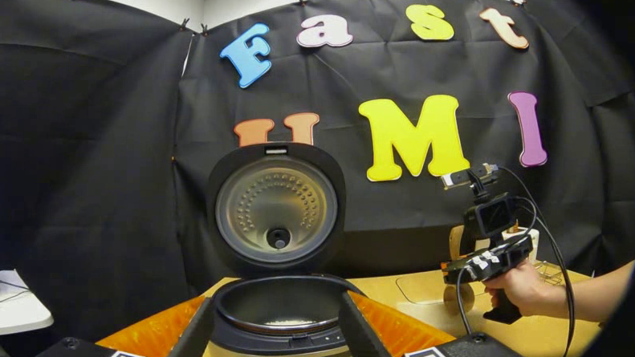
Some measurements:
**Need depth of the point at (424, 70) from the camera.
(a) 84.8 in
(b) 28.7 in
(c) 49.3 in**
b

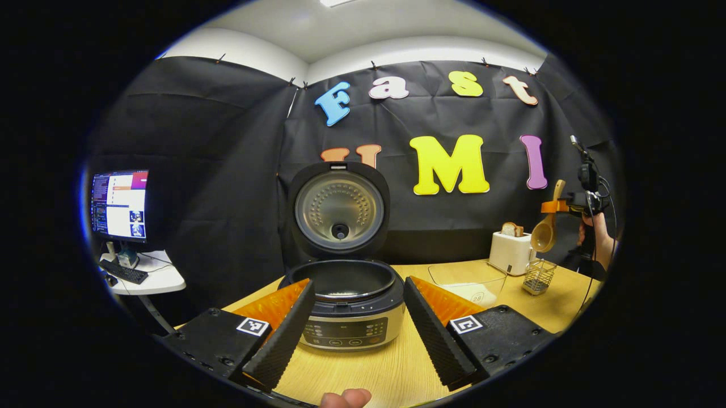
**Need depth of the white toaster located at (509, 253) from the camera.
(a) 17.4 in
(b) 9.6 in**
a

